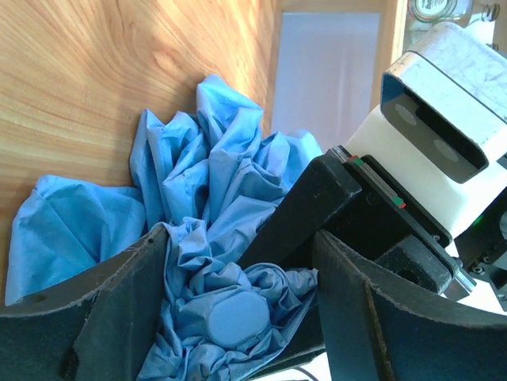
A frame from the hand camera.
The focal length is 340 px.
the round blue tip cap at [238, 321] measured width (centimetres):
1.6
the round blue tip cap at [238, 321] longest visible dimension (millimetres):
23
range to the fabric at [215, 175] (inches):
8.0
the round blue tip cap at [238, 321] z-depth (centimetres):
11.7
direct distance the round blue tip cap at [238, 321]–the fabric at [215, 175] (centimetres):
10.3
